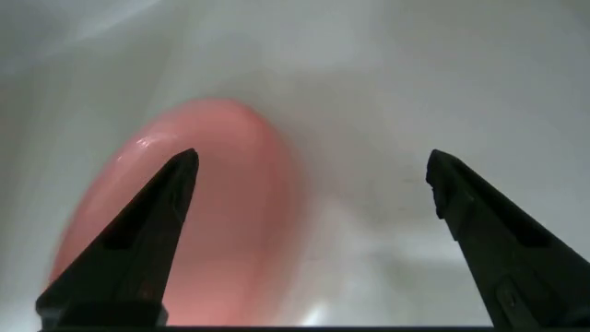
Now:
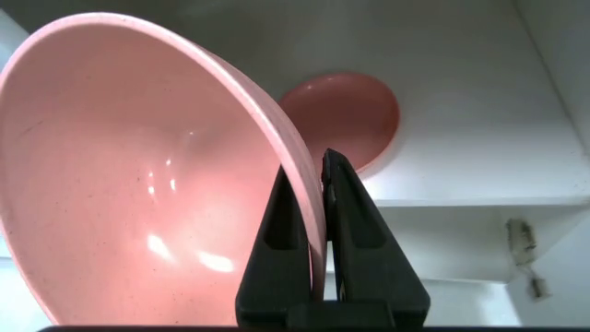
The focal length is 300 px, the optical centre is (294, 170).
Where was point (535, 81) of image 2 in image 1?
out of view
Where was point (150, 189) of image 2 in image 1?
out of view
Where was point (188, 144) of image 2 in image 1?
out of view
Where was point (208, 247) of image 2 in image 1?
out of view
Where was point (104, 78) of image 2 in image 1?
out of view
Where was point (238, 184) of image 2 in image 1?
out of view
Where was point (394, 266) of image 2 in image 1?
on the gripper
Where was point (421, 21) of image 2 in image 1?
out of view
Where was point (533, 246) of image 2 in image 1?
out of view
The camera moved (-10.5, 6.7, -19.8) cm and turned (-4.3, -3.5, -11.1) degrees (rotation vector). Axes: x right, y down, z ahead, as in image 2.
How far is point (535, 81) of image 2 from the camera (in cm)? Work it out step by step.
Same point in image 1: out of view, so can't triangulate
Estimated depth ≈ 29.9 cm
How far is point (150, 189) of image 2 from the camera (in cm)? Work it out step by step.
Same point in image 1: out of view, so can't triangulate
Estimated depth ≈ 16.1 cm
